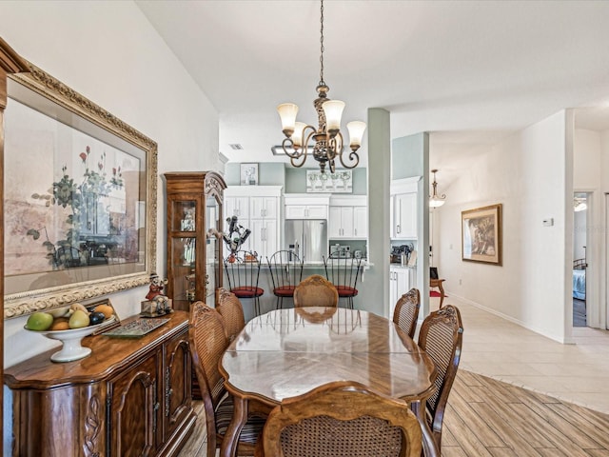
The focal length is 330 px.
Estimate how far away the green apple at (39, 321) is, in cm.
126.6
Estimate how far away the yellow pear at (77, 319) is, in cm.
132.1
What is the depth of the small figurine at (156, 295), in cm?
222.1
